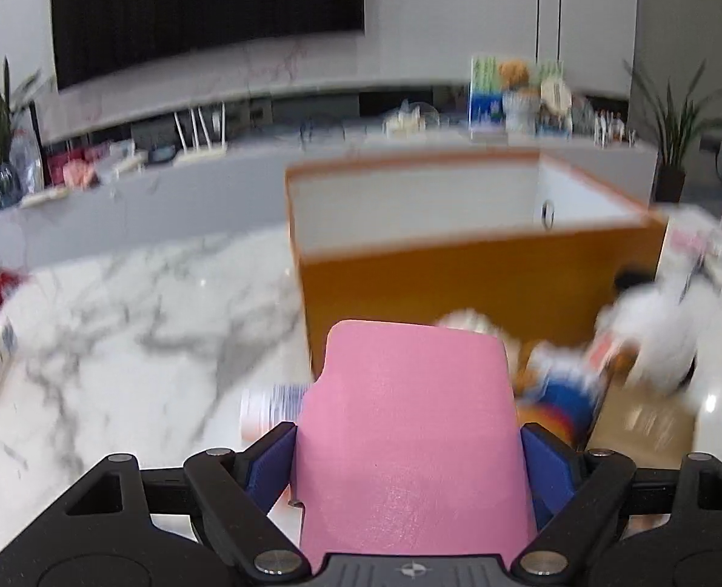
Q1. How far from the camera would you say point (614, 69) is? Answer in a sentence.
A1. Along the camera's viewing axis, point (614, 69) is 1.375 meters out.

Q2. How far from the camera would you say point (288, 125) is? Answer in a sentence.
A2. Along the camera's viewing axis, point (288, 125) is 1.580 meters out.

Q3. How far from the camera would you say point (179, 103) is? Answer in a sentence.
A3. Along the camera's viewing axis, point (179, 103) is 1.499 meters out.

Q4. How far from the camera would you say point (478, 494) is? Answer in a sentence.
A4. Along the camera's viewing axis, point (478, 494) is 0.107 meters out.

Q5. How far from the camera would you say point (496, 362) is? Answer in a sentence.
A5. Along the camera's viewing axis, point (496, 362) is 0.138 meters out.

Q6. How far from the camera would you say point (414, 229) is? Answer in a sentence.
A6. Along the camera's viewing axis, point (414, 229) is 0.469 meters out.

